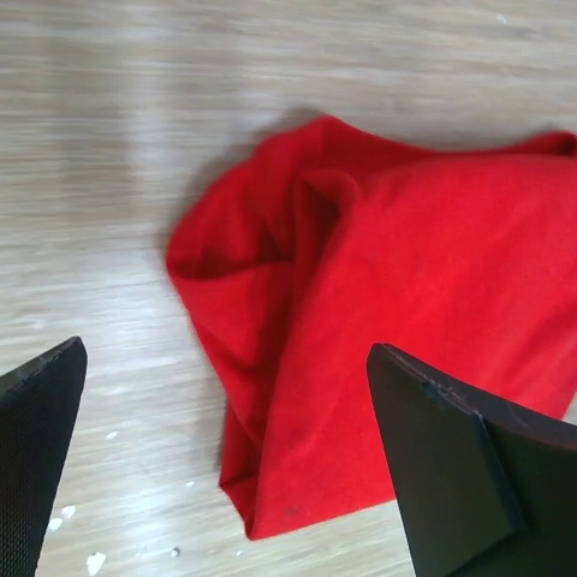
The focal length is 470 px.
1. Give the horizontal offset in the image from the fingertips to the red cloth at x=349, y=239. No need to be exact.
Roughly 5 centimetres right for the red cloth at x=349, y=239.
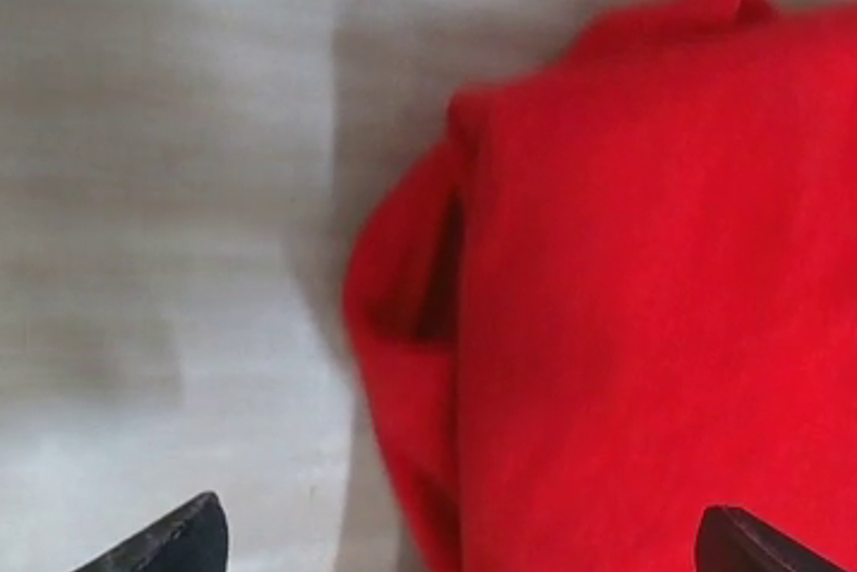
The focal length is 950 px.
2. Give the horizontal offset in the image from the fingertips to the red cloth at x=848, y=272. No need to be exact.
Roughly 8 centimetres right for the red cloth at x=848, y=272.
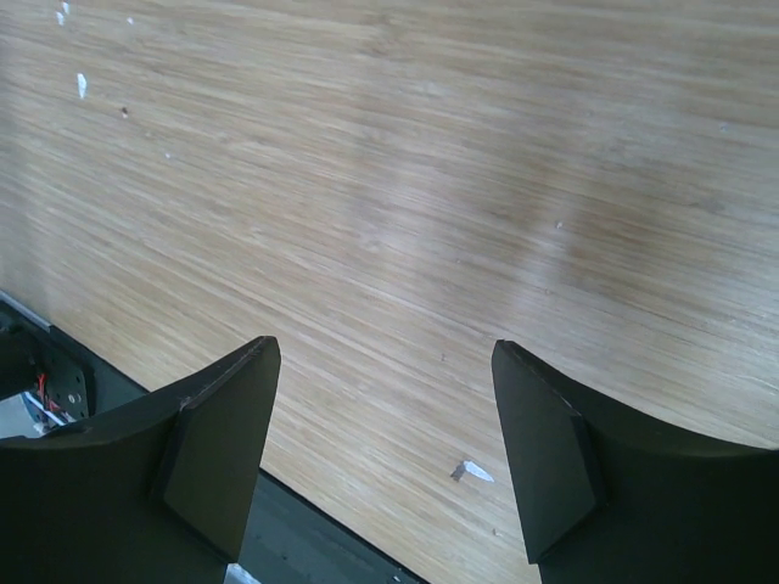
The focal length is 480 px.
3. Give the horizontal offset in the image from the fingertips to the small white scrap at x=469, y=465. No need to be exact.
Roughly 4 centimetres right for the small white scrap at x=469, y=465.
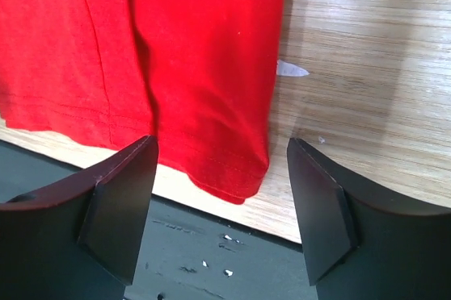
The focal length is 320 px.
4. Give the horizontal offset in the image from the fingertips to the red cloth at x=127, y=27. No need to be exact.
Roughly 5 centimetres left for the red cloth at x=127, y=27.
